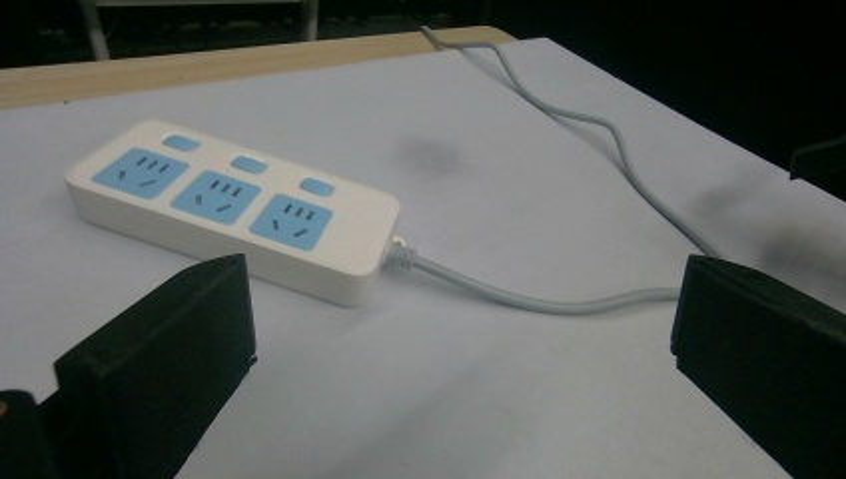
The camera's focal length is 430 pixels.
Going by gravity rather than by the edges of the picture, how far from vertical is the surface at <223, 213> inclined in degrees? 89
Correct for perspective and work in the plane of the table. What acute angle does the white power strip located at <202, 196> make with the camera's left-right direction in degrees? 12
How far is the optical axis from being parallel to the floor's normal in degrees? 46
